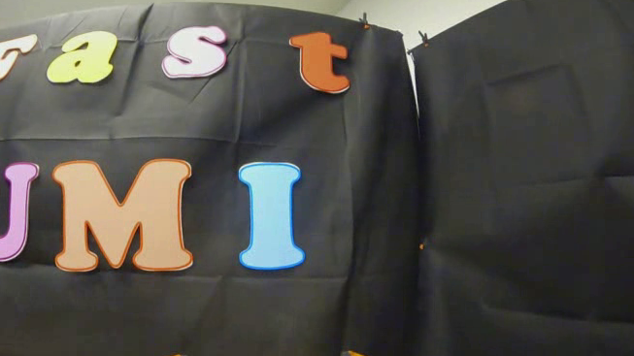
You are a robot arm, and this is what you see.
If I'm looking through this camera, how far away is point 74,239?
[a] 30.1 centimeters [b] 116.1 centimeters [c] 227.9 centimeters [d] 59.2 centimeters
d
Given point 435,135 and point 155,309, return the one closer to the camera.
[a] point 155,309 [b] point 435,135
a
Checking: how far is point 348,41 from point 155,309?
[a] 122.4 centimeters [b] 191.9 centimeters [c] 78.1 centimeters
a
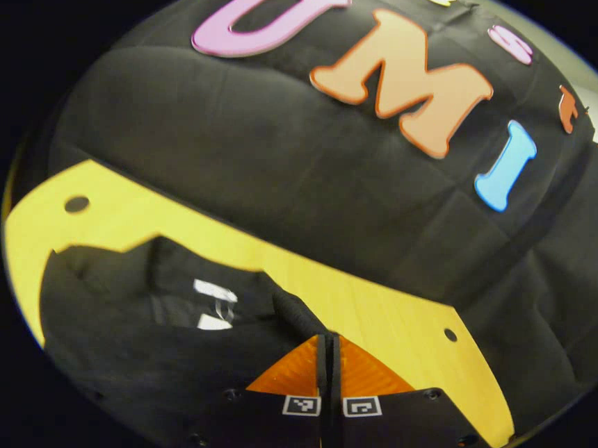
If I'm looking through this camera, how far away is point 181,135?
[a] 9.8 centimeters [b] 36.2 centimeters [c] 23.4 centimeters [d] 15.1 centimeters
b
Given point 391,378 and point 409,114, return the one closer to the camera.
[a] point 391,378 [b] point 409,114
a
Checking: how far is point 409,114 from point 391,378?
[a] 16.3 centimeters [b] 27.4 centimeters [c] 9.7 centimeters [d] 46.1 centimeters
d
